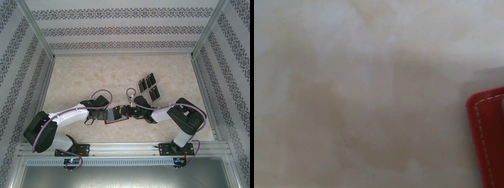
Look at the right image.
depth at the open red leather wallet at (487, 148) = 105 mm
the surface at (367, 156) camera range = 111 mm
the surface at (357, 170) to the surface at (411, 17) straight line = 70 mm
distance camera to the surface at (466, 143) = 107 mm
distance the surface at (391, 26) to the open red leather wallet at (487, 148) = 66 mm
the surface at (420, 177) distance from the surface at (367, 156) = 26 mm
